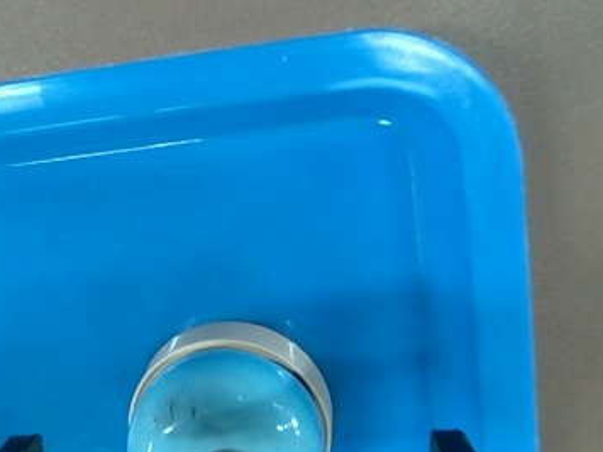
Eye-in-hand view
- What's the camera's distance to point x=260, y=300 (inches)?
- 8.2 in.
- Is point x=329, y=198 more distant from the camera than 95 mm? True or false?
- True.
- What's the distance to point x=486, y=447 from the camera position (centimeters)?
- 18.4 cm.
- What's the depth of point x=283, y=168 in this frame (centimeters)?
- 19.6 cm.
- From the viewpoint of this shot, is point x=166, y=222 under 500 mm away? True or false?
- True.
